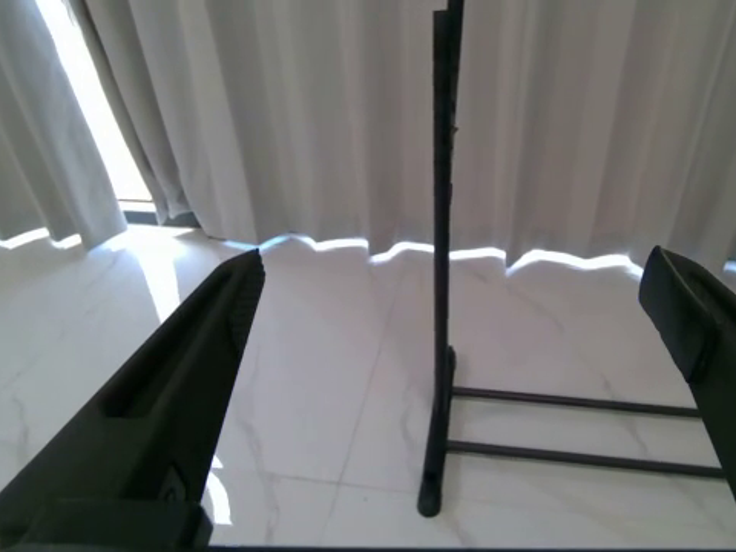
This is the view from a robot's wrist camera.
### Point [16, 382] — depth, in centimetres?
121.9 cm

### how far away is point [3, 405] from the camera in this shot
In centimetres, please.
116.1 cm

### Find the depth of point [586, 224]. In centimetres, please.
145.2 cm

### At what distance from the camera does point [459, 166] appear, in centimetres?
145.0 cm

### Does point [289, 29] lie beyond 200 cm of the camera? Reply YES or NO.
NO

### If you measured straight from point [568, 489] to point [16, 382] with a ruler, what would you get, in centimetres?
123.0 cm

